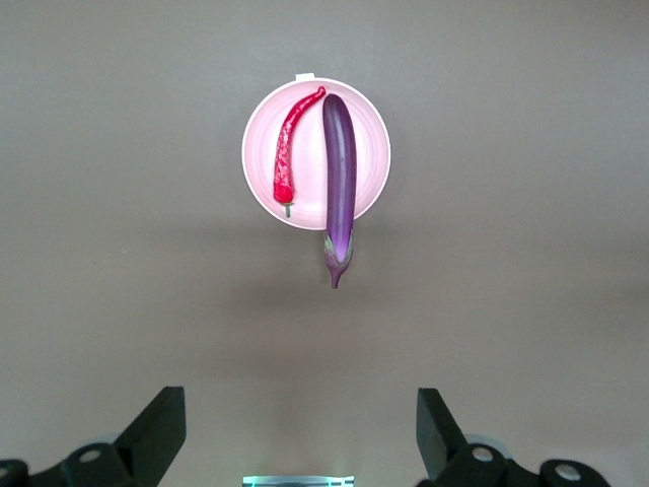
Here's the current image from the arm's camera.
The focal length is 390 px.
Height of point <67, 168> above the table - 0mm
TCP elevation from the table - 413mm
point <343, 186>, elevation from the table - 47mm
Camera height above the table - 555mm
